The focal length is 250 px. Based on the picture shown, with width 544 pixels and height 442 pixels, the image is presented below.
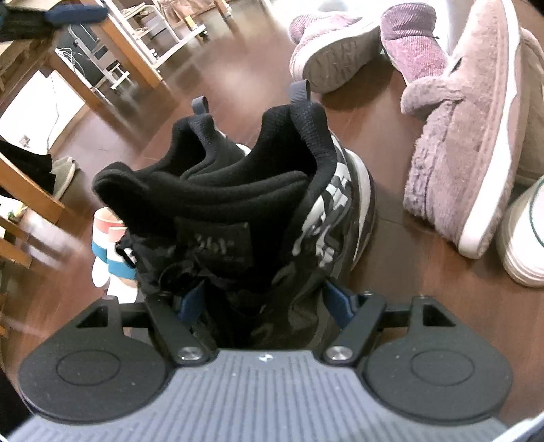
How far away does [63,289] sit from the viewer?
455 millimetres

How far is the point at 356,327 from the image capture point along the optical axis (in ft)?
0.23

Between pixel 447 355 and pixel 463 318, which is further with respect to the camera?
pixel 463 318

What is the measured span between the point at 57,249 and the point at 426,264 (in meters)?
0.87

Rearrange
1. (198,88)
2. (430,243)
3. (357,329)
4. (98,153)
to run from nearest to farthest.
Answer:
(357,329) → (430,243) → (198,88) → (98,153)

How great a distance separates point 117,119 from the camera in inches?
32.61

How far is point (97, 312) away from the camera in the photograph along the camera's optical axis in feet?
0.24

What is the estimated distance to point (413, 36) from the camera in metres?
0.26

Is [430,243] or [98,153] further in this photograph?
[98,153]

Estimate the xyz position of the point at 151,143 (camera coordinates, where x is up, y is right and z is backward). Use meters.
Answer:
(0.193, -0.289, -0.555)

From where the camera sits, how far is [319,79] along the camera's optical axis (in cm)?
35.3

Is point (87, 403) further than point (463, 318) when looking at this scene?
No

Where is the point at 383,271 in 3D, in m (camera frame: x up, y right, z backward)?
(-0.050, 0.114, -0.233)

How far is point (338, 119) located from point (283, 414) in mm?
378

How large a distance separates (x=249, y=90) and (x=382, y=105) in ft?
0.93

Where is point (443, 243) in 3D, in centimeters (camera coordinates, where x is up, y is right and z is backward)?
(-2.2, 17.9, -21.7)

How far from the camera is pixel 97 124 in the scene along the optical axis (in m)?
0.98

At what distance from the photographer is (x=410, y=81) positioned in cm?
28.8

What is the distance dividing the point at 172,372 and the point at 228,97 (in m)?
0.56

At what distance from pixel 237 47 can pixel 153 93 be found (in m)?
0.35

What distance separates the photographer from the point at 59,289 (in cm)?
46.2

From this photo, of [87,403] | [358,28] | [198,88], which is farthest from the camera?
[198,88]

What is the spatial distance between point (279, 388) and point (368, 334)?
33 mm
